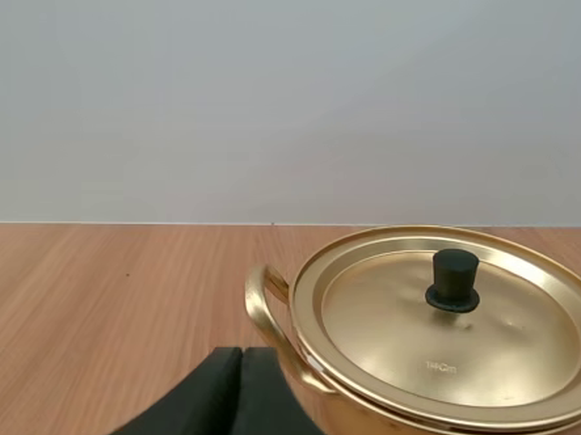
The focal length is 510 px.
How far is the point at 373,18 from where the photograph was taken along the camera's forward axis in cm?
41.8

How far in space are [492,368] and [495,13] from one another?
31.1 cm

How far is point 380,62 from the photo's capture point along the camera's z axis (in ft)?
1.422

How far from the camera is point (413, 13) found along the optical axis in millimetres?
416

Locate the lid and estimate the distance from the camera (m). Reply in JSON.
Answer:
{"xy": [460, 328], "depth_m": 0.244}

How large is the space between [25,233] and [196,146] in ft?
0.600

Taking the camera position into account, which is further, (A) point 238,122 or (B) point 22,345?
(A) point 238,122

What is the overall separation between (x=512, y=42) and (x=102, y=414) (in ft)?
1.358

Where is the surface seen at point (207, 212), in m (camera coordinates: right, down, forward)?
(-0.080, -0.004, 0.499)

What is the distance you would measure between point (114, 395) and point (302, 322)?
13.3 cm

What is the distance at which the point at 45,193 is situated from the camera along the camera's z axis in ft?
1.605

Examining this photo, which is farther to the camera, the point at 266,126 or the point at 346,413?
the point at 266,126

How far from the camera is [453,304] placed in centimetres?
25.4

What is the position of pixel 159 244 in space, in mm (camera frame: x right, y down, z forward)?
(-120, 25, 469)

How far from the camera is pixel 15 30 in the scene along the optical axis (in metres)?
0.423

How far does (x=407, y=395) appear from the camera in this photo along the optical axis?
0.210 m

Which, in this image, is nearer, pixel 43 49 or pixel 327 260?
pixel 327 260

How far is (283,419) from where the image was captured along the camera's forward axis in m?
0.081
